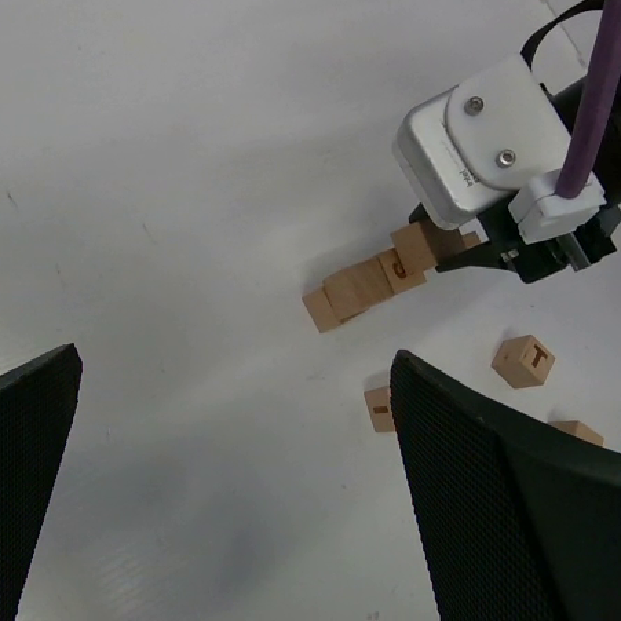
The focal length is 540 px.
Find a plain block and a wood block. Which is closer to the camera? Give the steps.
Plain block: at (360, 287), depth ≈ 34.6 cm
Wood block: at (522, 360), depth ≈ 42.1 cm
Compare the depths: 34.6 < 42.1
Closer: plain block
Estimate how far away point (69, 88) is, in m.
0.37
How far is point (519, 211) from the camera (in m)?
0.17
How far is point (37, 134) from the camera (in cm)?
35.6
